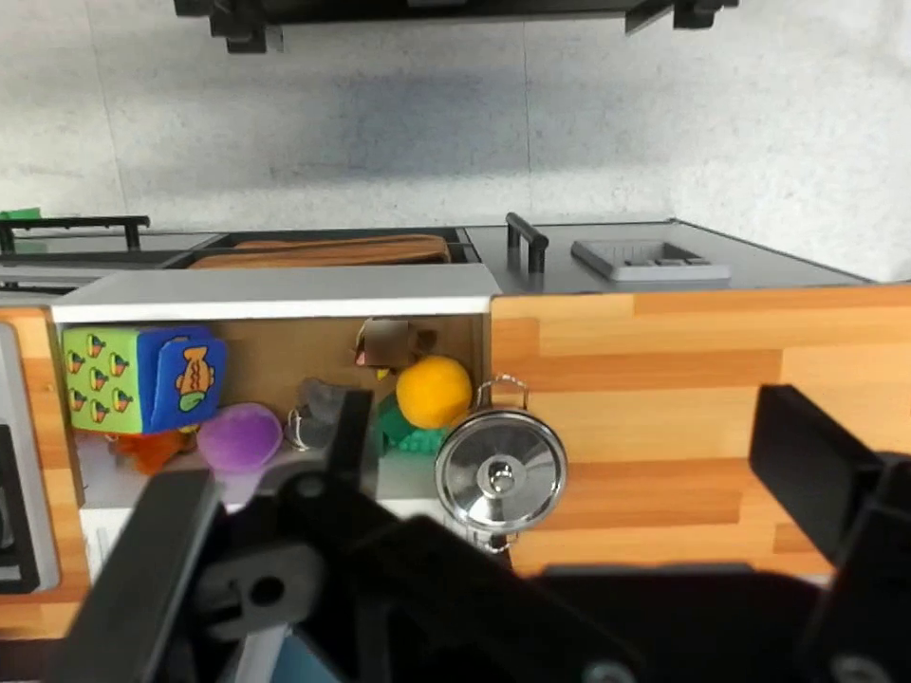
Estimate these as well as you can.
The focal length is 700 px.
To pick up the lid at (502,461), how wide is it across?
Options: 6.1 centimetres | 9.3 centimetres | 3.9 centimetres
9.3 centimetres
I want to know how far the lid at (502,461) is from the camera.
Options: 51.5 centimetres | 81.2 centimetres | 20.8 centimetres | 32.7 centimetres
51.5 centimetres
Please report the distance between the lens and the yellow ball at (435,382).
Options: 276.6 centimetres | 127.4 centimetres | 600.6 centimetres | 58.6 centimetres
58.6 centimetres
